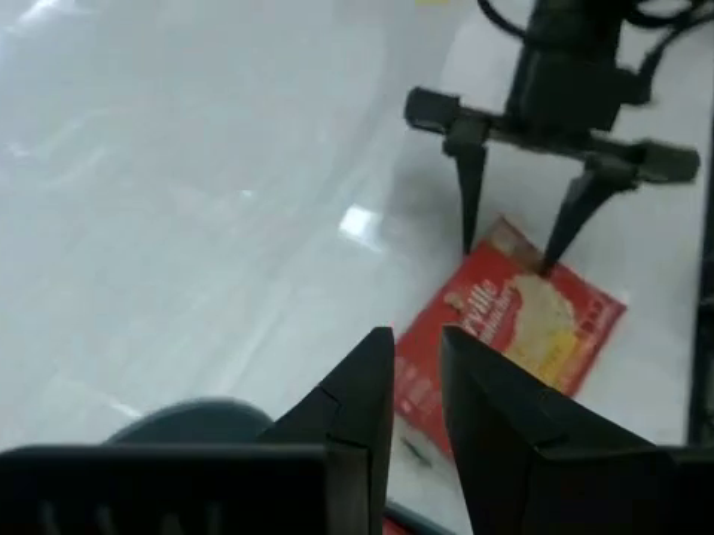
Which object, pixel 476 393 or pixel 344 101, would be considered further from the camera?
pixel 344 101

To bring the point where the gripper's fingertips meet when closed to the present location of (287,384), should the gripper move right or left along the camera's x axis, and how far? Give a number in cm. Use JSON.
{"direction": "left", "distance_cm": 5.6}

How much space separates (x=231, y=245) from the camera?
33.8cm

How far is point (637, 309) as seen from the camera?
348 mm

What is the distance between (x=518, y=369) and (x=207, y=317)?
261 millimetres

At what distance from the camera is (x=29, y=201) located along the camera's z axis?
33.6cm

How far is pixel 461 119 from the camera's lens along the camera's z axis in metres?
0.30

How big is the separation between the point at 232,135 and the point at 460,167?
18.5cm

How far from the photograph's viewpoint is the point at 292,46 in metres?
0.44

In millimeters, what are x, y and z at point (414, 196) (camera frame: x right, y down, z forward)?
(45, -55, 377)

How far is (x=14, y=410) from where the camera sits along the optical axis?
0.895ft

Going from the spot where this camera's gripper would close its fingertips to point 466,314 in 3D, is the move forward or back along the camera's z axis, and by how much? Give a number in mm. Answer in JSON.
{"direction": "forward", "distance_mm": 209}

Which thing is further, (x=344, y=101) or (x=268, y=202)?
(x=344, y=101)

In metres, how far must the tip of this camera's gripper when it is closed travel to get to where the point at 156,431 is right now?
0.22

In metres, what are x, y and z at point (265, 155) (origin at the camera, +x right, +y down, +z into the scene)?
(-0.071, -0.087, 0.378)

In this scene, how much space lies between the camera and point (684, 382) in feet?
1.06

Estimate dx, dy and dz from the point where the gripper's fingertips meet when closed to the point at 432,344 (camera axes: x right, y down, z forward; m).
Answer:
(0.034, 0.029, 0.200)

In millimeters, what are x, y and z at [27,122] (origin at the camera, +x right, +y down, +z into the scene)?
(-245, -108, 366)

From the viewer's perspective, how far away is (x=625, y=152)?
0.944 ft

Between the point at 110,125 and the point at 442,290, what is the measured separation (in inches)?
11.01

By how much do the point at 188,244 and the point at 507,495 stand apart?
0.30 metres

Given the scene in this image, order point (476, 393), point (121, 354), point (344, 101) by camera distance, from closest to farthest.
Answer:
point (476, 393), point (121, 354), point (344, 101)

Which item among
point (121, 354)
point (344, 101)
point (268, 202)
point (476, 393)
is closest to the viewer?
point (476, 393)

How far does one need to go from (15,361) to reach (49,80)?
23.0 centimetres

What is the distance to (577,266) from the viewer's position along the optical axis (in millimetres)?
361

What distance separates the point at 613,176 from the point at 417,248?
0.14 metres
